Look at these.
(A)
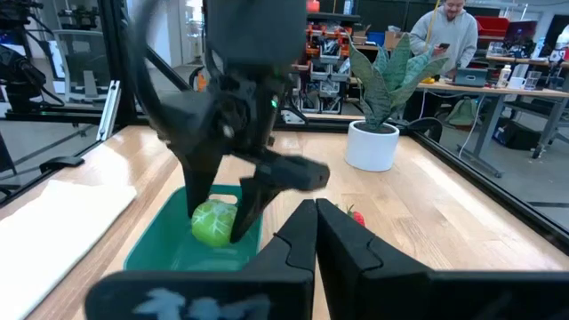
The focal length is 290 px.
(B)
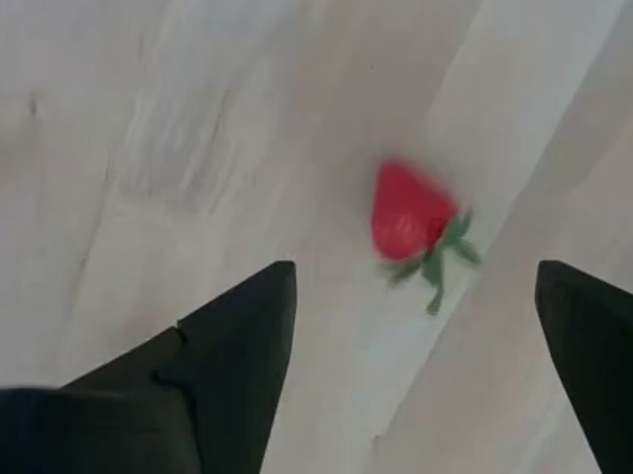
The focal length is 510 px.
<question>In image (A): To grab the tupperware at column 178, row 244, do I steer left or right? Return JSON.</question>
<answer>{"answer": "left"}</answer>
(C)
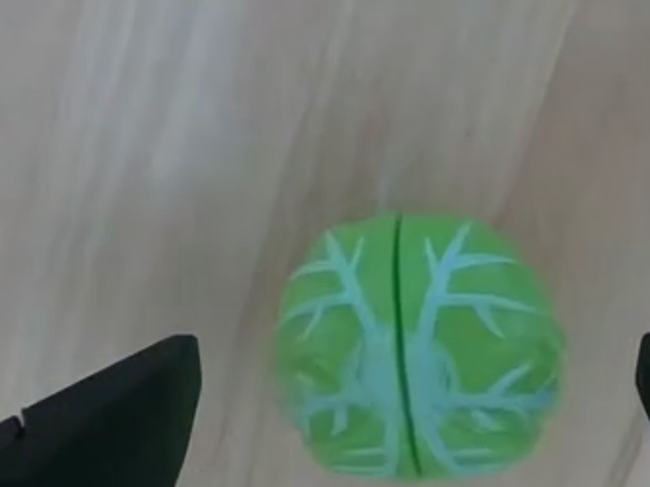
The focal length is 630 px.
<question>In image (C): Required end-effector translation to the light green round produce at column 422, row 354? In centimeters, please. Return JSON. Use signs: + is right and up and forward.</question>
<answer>{"right_cm": -0.2, "up_cm": 1.0, "forward_cm": -1.4}</answer>
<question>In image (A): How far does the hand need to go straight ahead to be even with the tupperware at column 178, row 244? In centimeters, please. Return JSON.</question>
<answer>{"answer_cm": 17.2}</answer>
